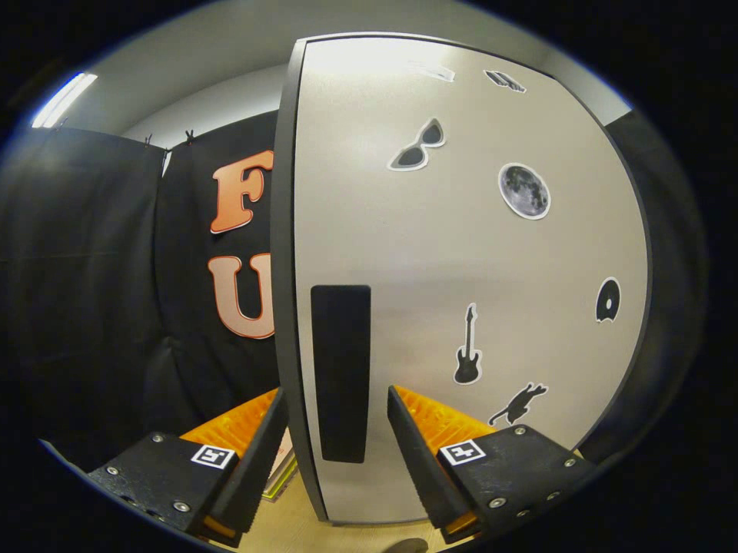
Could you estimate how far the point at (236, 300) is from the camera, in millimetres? 672
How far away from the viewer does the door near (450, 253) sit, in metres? 0.14
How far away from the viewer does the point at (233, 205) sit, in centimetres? 68
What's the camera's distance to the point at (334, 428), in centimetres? 14
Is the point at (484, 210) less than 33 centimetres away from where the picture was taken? yep
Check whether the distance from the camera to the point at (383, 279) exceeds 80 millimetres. yep
